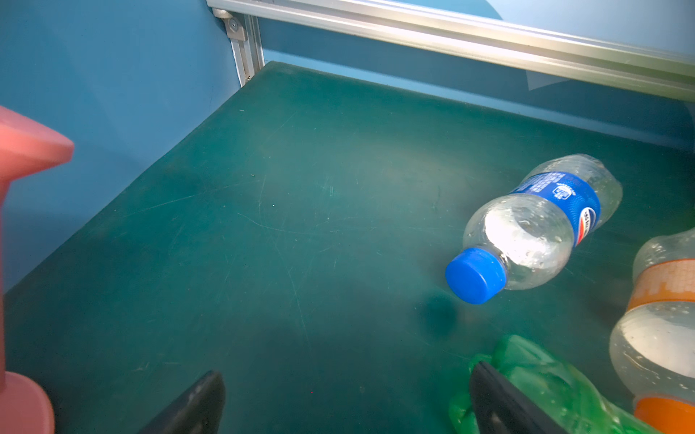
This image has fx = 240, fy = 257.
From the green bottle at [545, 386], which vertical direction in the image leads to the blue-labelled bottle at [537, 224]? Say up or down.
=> up
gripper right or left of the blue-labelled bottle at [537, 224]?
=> left
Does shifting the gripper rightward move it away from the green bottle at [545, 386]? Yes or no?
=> no
